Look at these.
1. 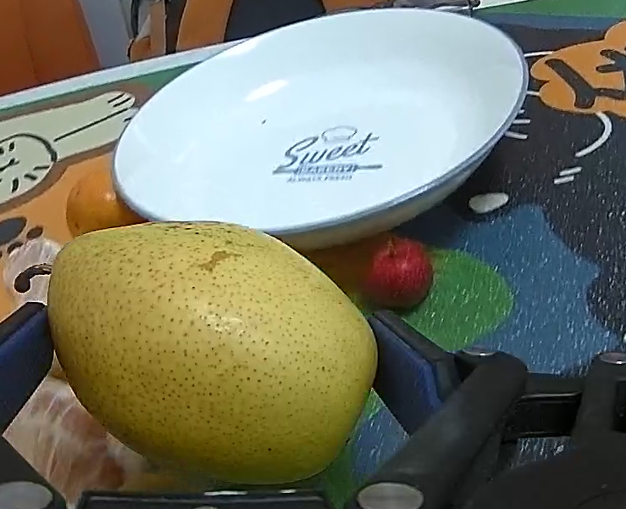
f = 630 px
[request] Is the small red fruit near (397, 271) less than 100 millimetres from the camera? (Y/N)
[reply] N
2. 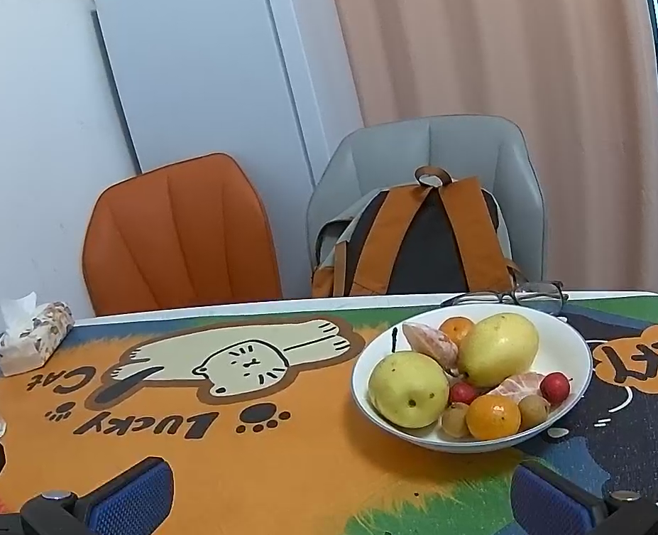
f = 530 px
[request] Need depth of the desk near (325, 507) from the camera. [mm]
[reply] about 367 millimetres
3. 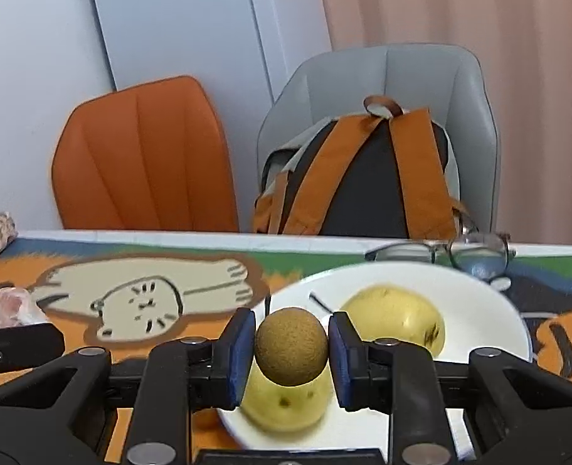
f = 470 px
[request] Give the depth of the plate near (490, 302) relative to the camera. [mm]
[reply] about 305 millimetres
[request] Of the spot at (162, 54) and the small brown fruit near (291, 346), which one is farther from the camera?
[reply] the spot at (162, 54)
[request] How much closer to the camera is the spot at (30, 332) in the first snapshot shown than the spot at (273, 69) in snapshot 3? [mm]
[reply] 963 millimetres
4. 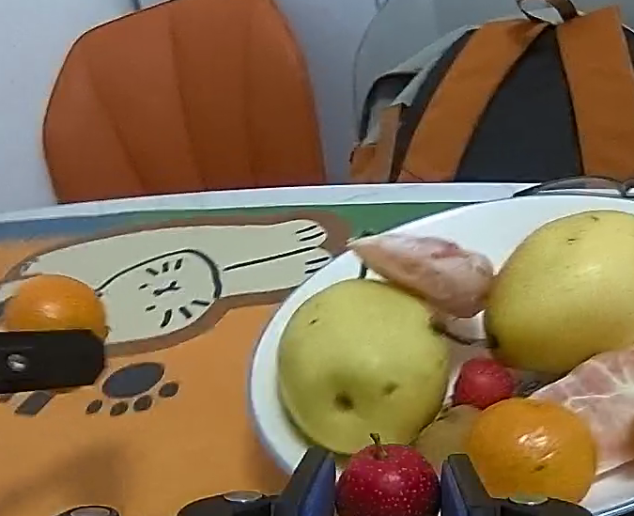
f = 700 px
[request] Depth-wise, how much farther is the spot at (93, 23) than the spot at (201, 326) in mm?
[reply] about 820 millimetres
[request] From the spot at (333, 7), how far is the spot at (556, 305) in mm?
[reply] about 964 millimetres
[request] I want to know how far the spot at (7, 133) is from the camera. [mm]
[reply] about 1080 millimetres
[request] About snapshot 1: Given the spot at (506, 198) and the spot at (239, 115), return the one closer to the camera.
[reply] the spot at (506, 198)
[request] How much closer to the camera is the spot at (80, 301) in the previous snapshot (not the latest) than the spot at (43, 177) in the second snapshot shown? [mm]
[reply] 613 millimetres
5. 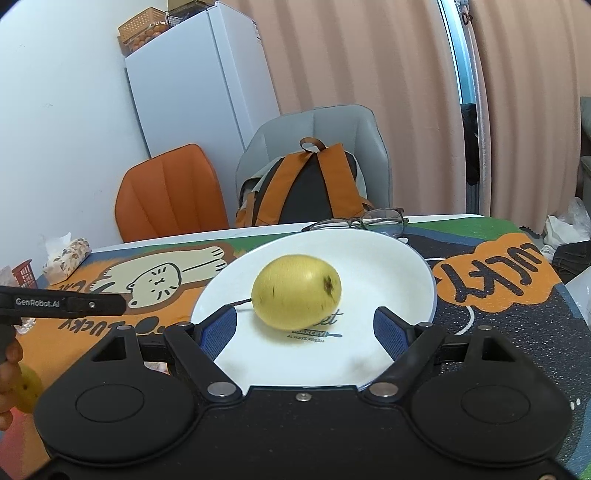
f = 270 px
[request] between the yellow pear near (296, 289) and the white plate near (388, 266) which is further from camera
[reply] the white plate
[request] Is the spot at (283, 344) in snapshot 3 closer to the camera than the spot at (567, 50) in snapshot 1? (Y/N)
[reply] Y
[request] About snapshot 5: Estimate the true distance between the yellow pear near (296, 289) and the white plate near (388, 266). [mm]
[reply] about 98 millimetres
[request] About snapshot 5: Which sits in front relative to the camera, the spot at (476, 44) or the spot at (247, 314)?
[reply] the spot at (247, 314)
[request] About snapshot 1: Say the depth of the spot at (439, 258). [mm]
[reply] about 252 millimetres
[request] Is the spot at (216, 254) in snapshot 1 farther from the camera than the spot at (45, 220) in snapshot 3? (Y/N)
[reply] N
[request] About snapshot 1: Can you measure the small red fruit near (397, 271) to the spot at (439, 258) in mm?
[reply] about 33 millimetres
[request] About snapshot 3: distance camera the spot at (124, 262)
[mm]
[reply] about 571 millimetres
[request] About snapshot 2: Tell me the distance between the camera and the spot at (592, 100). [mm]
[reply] about 1386 millimetres
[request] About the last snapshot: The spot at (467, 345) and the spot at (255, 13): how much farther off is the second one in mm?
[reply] about 982 millimetres
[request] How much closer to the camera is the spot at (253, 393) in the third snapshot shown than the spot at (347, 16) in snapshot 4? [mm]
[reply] 839 millimetres
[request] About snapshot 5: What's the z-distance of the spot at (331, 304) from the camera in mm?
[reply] about 205 millimetres
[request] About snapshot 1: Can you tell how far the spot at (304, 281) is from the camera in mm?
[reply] about 121 millimetres
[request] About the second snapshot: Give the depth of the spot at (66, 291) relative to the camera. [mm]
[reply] about 1154 millimetres
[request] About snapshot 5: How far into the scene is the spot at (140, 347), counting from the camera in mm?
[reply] about 78 millimetres
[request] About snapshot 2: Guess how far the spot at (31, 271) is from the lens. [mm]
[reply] about 1060 millimetres
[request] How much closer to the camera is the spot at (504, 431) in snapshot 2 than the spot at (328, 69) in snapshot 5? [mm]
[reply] 824 millimetres
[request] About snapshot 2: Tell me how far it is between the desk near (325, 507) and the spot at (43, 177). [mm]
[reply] about 1077 millimetres
